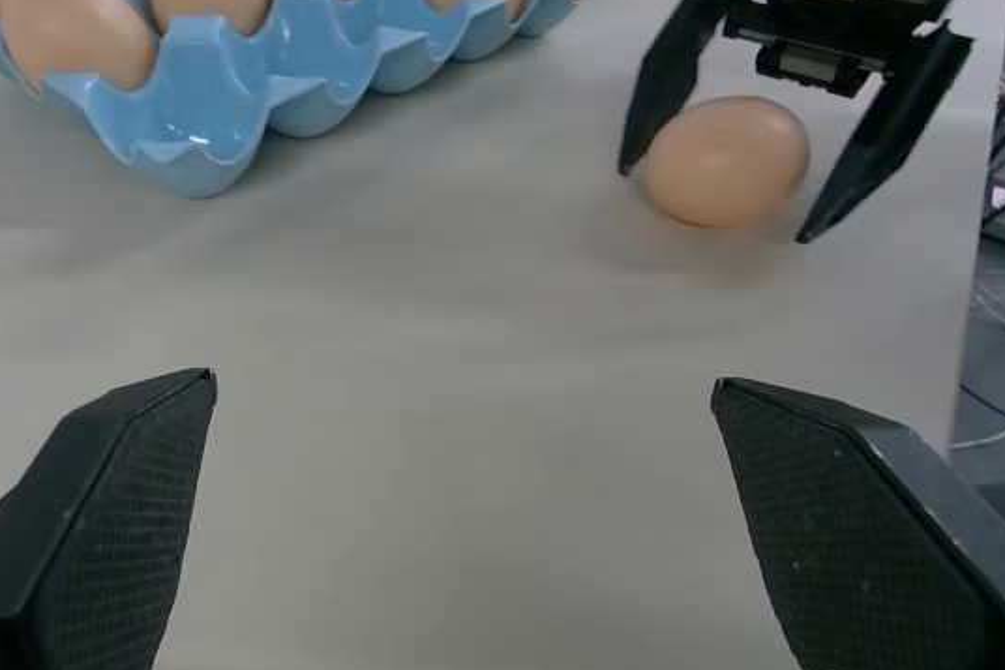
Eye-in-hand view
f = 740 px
(1) What does the egg at (728, 160) measure across? Use centimetres. A rough figure will do.
Solution: 4 cm.
